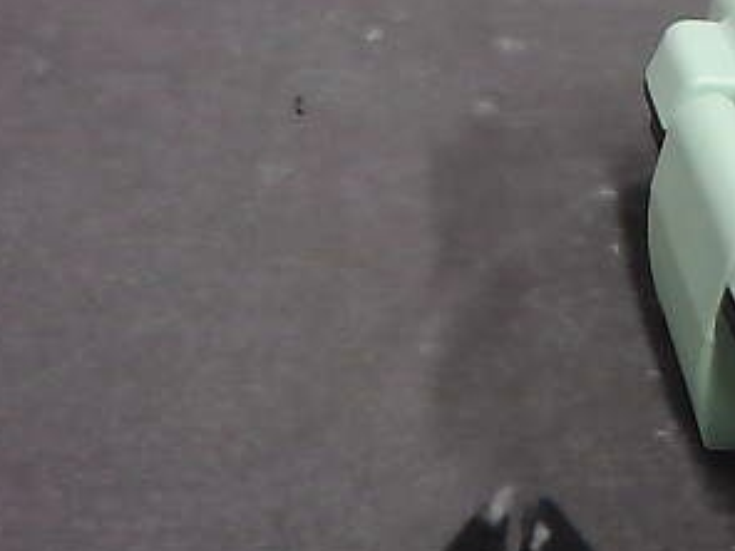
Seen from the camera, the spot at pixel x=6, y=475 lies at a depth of 11.2 inches.
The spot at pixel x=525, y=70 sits 19.7 inches from the camera.
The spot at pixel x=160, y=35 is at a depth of 19.9 inches.
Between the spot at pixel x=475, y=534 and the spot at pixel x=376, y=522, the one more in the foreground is the spot at pixel x=475, y=534.
